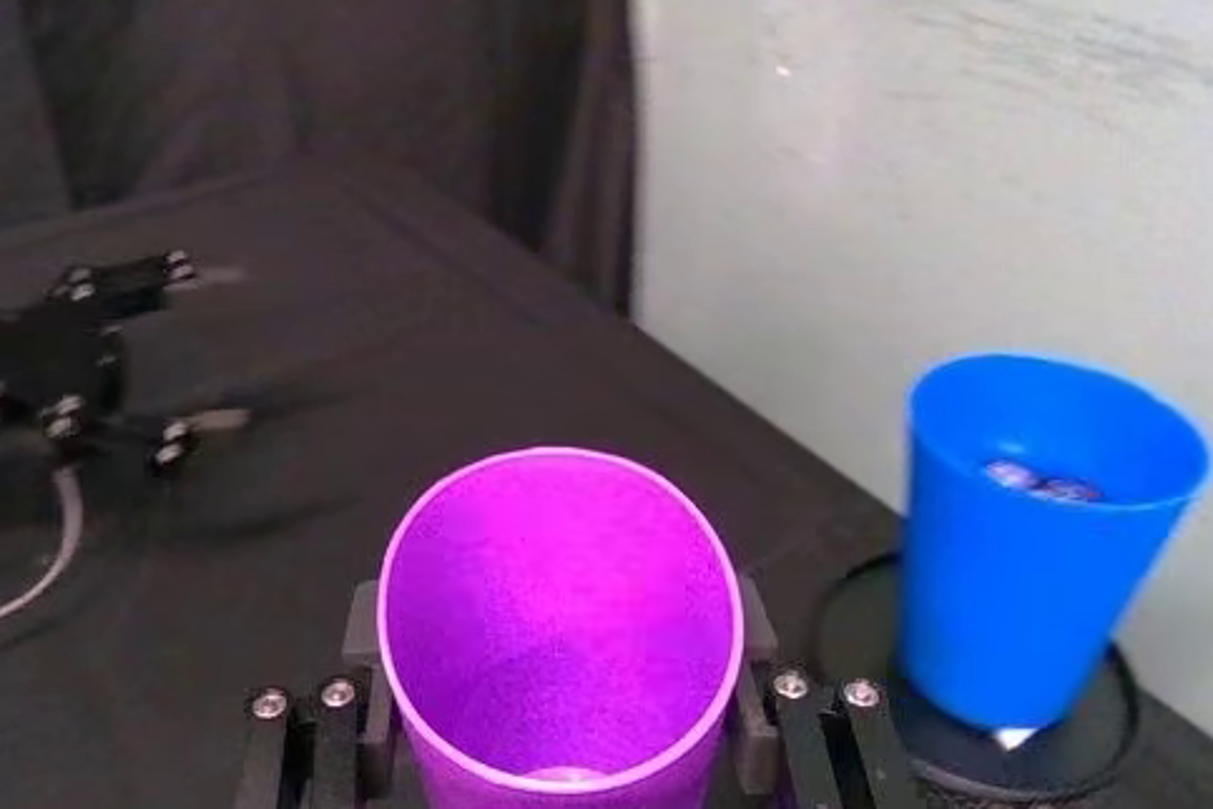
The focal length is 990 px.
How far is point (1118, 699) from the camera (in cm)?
25.8
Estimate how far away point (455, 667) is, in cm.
16.9
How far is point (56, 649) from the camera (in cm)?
41.1
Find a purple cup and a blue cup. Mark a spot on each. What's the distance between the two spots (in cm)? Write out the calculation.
Purple cup: pixel (561, 599), depth: about 17.0 cm
Blue cup: pixel (1056, 473), depth: about 26.3 cm
Gap across the image: about 14.0 cm
Depth gap = 26.3 - 17.0 = 9.3 cm
Straight-line distance = sqrt(gap across the image^2 + depth gap^2) = sqrt(14.0^2 + 9.3^2) = 16.8 cm
